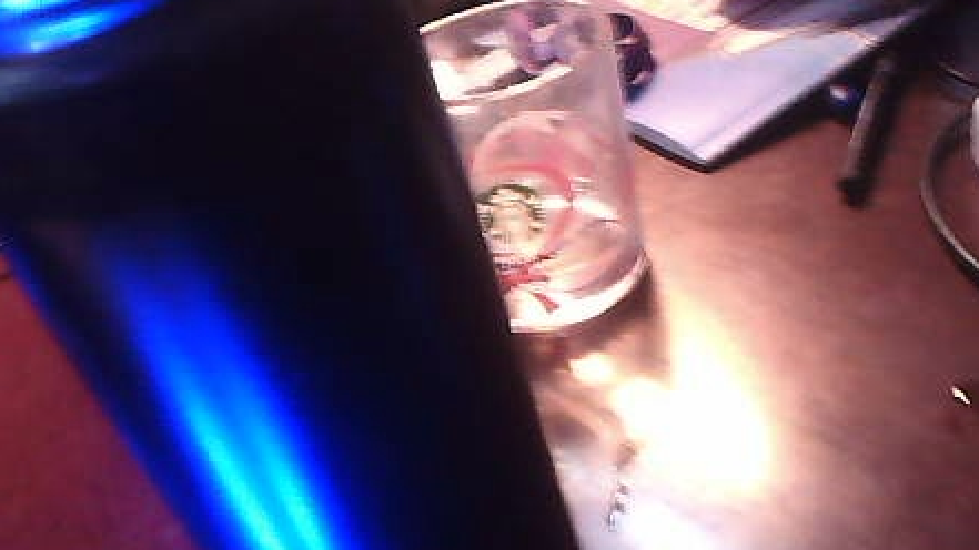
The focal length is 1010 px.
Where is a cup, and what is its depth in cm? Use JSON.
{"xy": [487, 63], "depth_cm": 36.2}
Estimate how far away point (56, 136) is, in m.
0.11
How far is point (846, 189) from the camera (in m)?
0.38
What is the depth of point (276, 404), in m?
0.14
